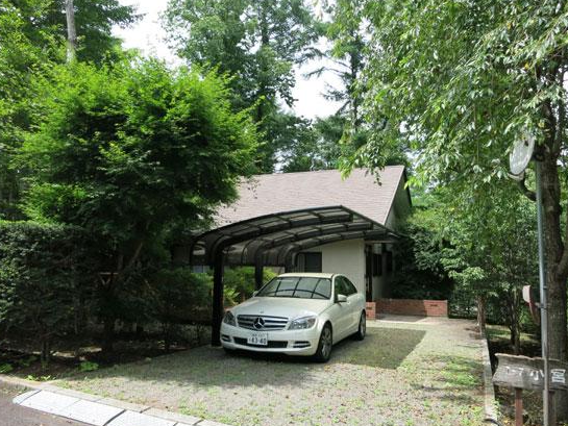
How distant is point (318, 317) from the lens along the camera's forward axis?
7.91 m

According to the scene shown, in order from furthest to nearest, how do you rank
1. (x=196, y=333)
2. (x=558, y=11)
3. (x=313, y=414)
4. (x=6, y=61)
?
(x=6, y=61) > (x=196, y=333) > (x=313, y=414) > (x=558, y=11)

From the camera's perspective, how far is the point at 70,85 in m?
7.52

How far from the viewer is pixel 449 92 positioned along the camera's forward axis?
4.93 m

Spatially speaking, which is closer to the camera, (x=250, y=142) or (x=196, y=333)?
(x=250, y=142)

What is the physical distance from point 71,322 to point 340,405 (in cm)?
461

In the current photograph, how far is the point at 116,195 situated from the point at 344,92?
2903 cm

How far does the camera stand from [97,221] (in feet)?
23.9

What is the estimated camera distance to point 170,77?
7.42m

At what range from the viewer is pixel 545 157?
5.87 m

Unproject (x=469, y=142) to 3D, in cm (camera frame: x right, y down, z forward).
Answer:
(223, -85, 517)

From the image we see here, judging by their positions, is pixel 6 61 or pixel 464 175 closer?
pixel 464 175

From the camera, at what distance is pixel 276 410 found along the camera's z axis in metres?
5.26

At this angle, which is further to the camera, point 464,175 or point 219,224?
point 219,224

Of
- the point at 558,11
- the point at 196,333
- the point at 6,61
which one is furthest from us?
the point at 6,61

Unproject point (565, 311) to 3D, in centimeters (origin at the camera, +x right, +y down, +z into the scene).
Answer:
(382, 134, 586)

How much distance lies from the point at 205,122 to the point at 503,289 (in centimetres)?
815

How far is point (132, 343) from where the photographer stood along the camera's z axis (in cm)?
965

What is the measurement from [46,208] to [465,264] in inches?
387

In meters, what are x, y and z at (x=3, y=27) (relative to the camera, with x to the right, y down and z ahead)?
(-7.99, -5.29, 12.30)

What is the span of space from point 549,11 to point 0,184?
13.6m

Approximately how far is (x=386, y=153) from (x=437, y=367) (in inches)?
161

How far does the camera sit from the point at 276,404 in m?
5.50
